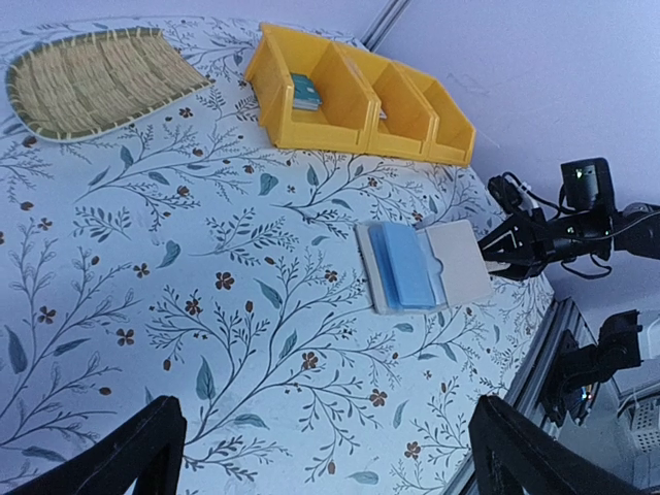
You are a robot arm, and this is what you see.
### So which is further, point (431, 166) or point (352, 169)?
Point (431, 166).

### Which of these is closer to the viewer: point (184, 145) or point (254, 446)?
Point (254, 446).

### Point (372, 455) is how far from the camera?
Roughly 259 mm.

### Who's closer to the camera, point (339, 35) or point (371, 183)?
Point (371, 183).

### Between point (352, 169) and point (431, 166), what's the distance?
Roughly 183 mm.

